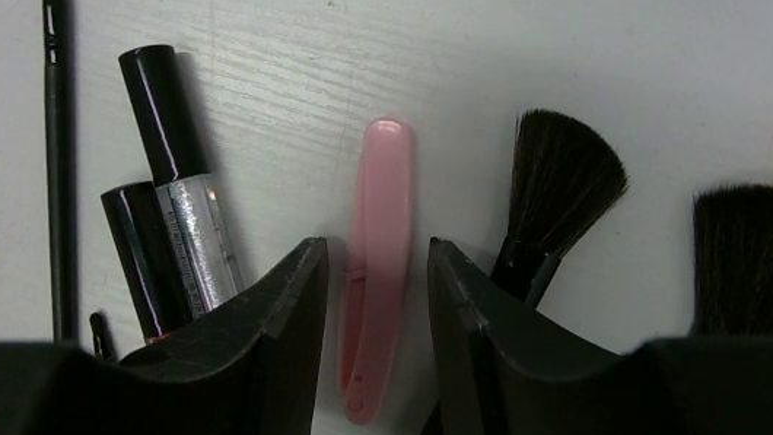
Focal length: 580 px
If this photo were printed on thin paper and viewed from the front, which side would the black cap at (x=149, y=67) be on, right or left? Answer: left
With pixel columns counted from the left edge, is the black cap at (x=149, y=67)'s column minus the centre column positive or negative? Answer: negative
